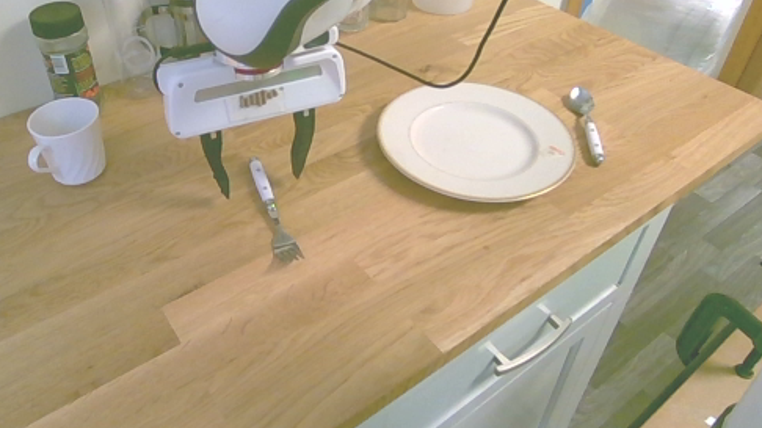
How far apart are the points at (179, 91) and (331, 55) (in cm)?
16.4
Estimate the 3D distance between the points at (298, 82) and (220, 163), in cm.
12.8
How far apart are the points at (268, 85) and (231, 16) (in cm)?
20.5
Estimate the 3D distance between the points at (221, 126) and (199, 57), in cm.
8.0
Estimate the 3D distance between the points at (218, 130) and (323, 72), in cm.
13.1
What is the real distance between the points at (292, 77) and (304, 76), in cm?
1.5
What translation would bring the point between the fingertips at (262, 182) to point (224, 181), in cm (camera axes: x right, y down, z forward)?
-4.1, -0.5, -3.5
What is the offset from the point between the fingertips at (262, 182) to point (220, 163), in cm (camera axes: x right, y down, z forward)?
-4.4, -2.5, -5.0
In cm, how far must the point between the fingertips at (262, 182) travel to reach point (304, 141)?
7.4
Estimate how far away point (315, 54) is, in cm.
64.7
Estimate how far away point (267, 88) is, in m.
0.66
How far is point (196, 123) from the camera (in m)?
0.65
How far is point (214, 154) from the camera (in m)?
0.68
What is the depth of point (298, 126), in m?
0.70
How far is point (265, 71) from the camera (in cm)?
63.1
